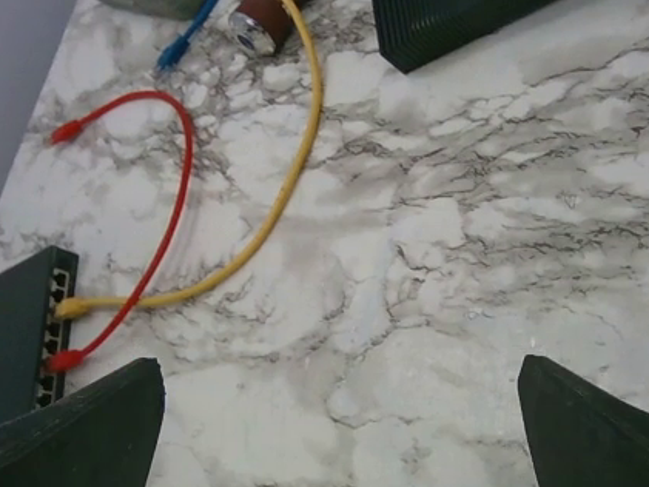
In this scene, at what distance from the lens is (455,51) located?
0.354 m

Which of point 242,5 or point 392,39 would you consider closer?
point 392,39

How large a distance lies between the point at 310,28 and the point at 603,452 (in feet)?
1.324

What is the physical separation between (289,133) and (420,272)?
0.509ft

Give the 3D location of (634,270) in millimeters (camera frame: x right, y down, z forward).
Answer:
(132, 11, 248)

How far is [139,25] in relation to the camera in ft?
2.008

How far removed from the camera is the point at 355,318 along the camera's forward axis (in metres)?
0.329

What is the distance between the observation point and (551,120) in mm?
300

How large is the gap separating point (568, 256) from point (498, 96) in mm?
102

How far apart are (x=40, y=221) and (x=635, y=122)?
1.723ft

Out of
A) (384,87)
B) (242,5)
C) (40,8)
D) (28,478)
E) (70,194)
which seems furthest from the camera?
(40,8)

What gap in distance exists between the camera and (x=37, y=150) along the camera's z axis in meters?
0.656

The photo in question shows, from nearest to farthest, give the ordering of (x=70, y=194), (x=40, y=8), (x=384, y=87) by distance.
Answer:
(x=384, y=87) → (x=70, y=194) → (x=40, y=8)

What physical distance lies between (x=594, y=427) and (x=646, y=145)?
21.1 centimetres

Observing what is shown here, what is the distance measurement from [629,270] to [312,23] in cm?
29.2

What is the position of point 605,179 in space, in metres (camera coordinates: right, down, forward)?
(0.128, -0.029, 0.271)

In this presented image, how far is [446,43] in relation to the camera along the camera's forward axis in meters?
0.347

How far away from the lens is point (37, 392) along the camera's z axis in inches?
17.96

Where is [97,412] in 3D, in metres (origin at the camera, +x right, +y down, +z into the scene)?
(-0.042, 0.032, 0.113)

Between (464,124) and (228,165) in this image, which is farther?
(228,165)

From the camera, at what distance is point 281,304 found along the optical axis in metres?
0.366

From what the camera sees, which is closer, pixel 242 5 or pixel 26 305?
pixel 242 5

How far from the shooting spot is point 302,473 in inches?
12.32
